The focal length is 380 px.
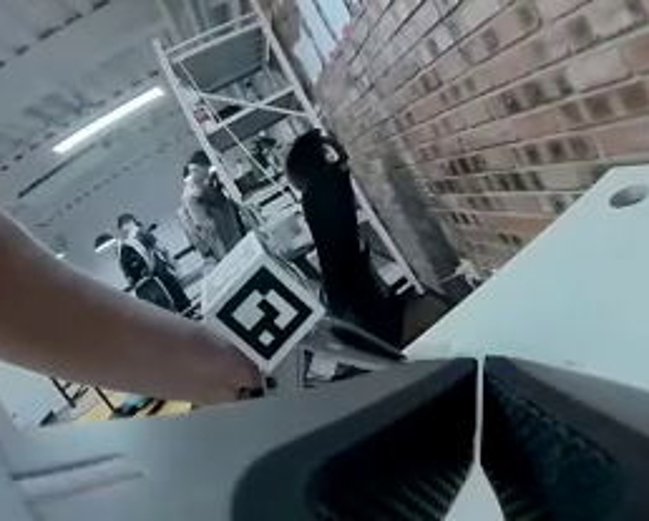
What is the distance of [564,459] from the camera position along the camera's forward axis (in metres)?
0.068

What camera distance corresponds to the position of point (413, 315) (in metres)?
2.168

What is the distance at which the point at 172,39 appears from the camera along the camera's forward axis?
3.194 metres

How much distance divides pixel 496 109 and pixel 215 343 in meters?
0.672

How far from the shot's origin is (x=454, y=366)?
0.102 metres

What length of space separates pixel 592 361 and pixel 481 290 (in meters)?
0.212

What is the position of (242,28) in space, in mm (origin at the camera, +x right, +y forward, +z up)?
(-566, 2074, 1306)

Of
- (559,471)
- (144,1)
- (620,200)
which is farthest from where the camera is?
(144,1)

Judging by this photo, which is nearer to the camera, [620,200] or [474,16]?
[620,200]

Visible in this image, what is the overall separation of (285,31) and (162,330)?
2.022 m

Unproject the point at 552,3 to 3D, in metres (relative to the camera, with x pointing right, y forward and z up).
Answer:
(0.307, 0.394, 0.372)

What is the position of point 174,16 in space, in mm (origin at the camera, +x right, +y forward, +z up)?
(-1390, 2888, 1900)

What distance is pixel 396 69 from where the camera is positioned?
98.3 cm

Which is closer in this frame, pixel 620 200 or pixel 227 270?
pixel 227 270

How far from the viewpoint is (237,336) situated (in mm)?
298

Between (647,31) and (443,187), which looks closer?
(647,31)

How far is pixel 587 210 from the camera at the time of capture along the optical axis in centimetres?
42.9

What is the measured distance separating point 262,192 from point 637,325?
216.0 centimetres

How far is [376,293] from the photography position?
1.407 m

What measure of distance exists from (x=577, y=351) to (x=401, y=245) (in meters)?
1.958

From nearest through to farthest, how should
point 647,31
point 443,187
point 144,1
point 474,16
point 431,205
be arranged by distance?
point 647,31 < point 474,16 < point 443,187 < point 431,205 < point 144,1

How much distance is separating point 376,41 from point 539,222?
0.705 metres

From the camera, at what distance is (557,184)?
2.103 ft
